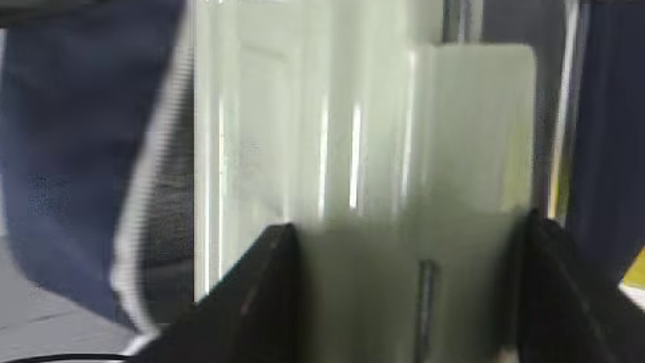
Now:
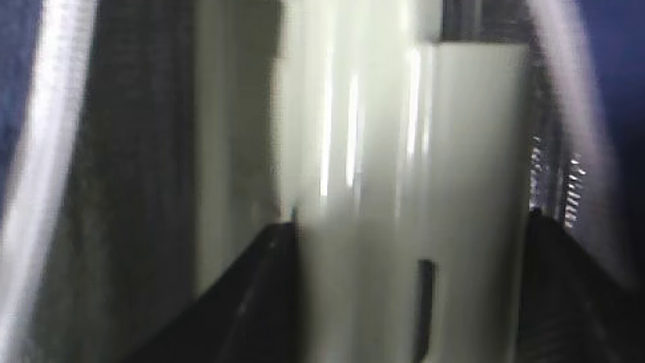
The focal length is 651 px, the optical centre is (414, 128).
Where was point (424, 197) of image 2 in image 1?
moved
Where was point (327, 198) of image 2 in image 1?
moved
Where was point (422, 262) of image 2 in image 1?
moved
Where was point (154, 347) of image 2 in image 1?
on the gripper
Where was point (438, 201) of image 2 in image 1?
moved
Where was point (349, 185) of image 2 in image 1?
moved
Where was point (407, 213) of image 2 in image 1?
moved
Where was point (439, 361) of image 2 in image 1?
moved
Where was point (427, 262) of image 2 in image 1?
moved
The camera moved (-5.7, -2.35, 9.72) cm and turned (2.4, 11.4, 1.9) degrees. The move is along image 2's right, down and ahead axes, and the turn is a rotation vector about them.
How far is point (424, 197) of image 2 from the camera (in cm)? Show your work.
Same point in image 1: it moved, so can't triangulate
Depth by eye ~ 9.3 cm
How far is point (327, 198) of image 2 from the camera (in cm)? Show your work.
Same point in image 1: it moved, so can't triangulate
Depth by eye ~ 10.0 cm
